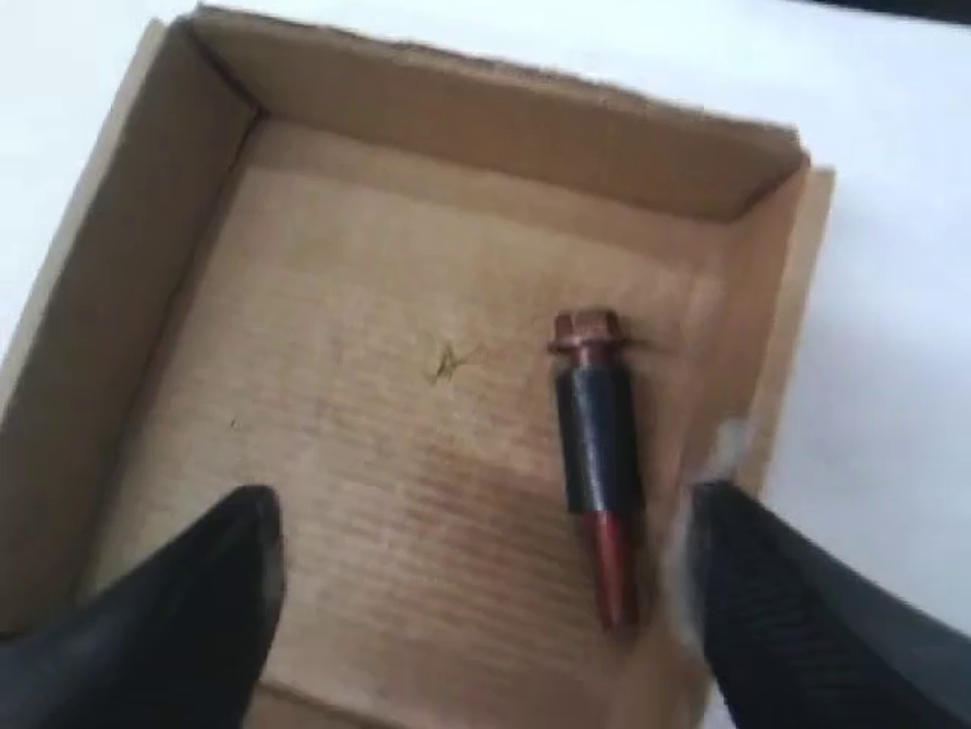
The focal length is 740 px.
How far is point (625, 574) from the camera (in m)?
0.163
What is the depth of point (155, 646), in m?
0.076
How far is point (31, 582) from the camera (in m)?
0.170
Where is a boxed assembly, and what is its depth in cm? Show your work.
Position in the image: (595, 444)
Edges: (586, 310), (621, 627)
Size in the image = sqrt((621 - 586)^2 + (627 - 310)^2) = 319 px
Real size: about 7.2 cm
Depth = focal length * real size / size in the image = 740 * 7.2 / 319 = 16.7 cm
